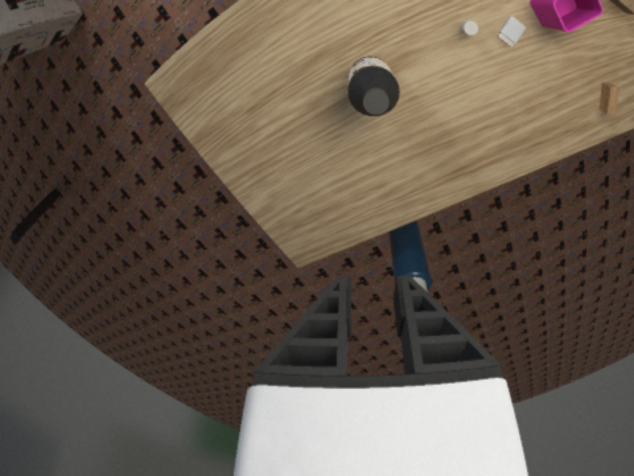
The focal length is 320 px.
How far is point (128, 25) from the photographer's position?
108.5 centimetres

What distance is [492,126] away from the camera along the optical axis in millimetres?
490

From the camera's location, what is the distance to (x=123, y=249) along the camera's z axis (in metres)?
2.010

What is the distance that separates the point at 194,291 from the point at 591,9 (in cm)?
244.5

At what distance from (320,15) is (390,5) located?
0.353ft

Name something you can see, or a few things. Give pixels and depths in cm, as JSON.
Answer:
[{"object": "bin", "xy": [568, 12], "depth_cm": 32.2}, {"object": "block", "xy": [608, 98], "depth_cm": 37.8}, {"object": "bottle", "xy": [373, 82], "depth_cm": 35.1}, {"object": "cap", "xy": [468, 27], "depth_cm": 36.9}, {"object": "plug", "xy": [511, 31], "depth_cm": 36.7}]

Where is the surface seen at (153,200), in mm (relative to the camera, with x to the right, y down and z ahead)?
(-955, -216, 1713)

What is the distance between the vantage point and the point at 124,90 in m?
1.294

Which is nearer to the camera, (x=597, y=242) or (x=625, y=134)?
(x=625, y=134)

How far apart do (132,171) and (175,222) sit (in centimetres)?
40.1

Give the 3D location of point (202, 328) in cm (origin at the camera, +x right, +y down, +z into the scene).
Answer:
(-96.7, 75.0, 252.2)

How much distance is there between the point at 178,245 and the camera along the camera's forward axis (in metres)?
1.922

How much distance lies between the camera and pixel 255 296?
85.21 inches

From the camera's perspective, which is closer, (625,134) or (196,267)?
(625,134)

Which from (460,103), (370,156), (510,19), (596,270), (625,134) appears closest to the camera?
(510,19)

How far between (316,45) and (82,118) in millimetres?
1663

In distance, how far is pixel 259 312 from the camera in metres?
2.280

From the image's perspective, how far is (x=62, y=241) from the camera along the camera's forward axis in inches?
80.69
